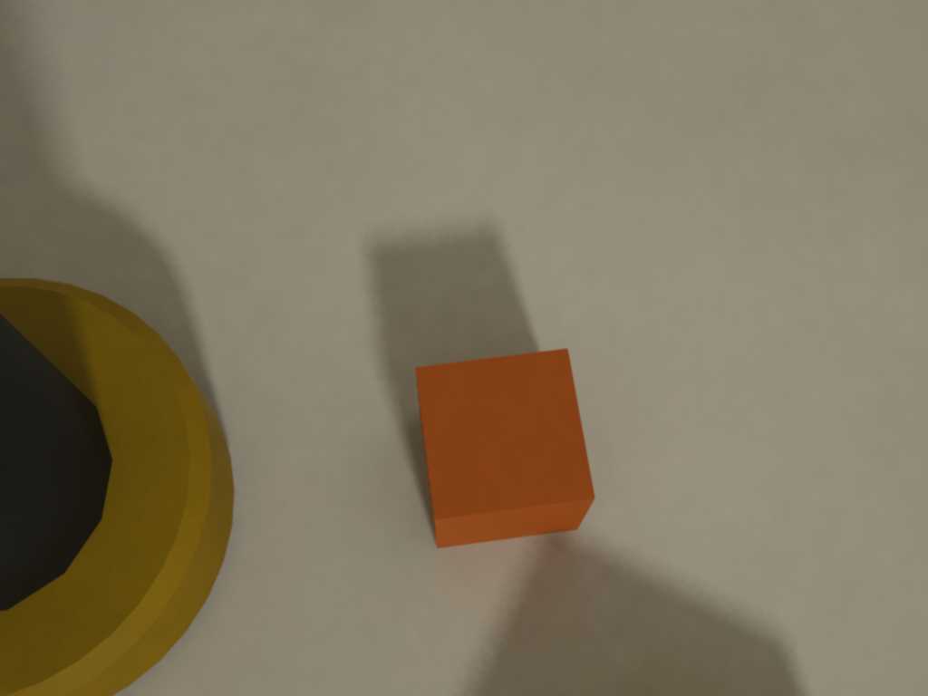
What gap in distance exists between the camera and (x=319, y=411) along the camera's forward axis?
28.1 cm

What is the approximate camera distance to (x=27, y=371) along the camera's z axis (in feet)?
0.644

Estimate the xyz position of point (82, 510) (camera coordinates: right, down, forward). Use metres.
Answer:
(-0.080, 0.034, 0.224)

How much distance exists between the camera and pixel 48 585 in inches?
9.06

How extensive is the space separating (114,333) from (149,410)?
22mm

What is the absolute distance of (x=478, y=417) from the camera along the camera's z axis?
24.3 centimetres

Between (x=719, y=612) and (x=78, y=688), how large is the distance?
0.150 m

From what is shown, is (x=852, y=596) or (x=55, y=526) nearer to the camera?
(x=55, y=526)

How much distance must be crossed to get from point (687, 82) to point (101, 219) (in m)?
0.176

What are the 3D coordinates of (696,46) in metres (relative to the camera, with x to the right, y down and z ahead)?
(0.070, -0.091, 0.323)

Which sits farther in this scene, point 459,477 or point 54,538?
point 459,477

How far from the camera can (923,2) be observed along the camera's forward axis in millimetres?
330

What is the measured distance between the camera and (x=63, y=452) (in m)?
0.211

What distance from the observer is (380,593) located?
0.265 metres

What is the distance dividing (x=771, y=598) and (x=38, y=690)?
17.1 centimetres

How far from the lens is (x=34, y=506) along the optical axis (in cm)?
20.3

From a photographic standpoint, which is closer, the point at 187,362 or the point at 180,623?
the point at 180,623

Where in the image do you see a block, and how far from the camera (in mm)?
(504, 448), 241 mm
